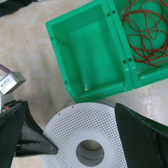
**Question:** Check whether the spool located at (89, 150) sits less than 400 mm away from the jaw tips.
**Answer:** Yes

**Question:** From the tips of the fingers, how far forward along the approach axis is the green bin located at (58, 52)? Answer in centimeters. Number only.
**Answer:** 14.8

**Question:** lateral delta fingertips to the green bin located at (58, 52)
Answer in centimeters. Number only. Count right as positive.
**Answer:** -2.4

